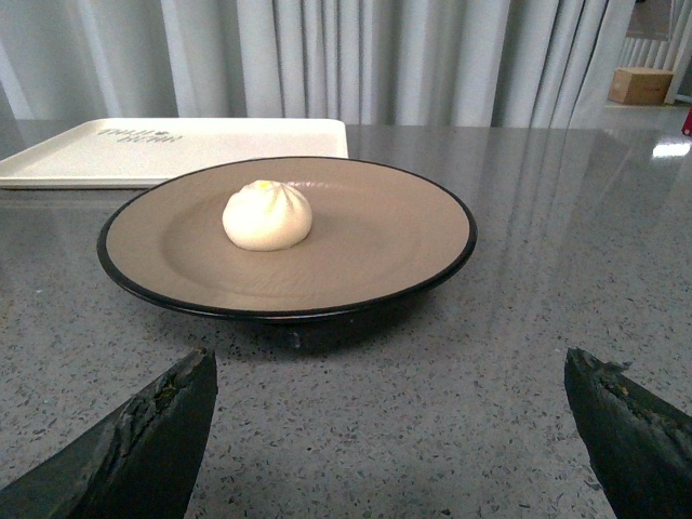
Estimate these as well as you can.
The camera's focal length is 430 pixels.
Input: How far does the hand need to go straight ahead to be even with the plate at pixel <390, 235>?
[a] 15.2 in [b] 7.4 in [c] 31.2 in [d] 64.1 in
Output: b
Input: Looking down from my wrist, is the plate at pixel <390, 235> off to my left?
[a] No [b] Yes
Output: a
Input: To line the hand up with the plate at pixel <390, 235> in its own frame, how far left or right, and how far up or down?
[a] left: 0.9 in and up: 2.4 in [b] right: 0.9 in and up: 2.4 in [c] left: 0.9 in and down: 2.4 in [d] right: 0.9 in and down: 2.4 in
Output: d
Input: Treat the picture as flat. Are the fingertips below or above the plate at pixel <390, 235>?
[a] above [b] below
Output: b
